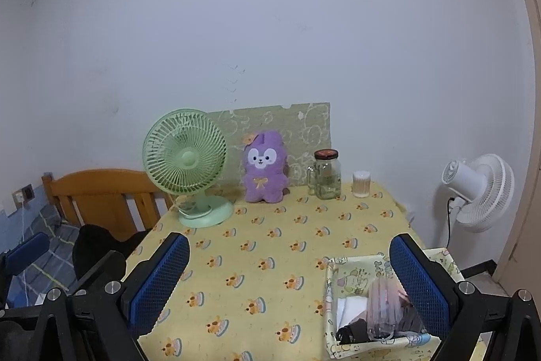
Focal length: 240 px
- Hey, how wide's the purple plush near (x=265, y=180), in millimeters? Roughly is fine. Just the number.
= 122
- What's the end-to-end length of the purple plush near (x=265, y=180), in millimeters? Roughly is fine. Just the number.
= 217
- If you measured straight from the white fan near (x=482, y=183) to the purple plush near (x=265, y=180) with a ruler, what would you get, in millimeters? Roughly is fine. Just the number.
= 729
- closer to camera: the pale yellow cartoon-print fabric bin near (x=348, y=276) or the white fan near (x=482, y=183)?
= pale yellow cartoon-print fabric bin
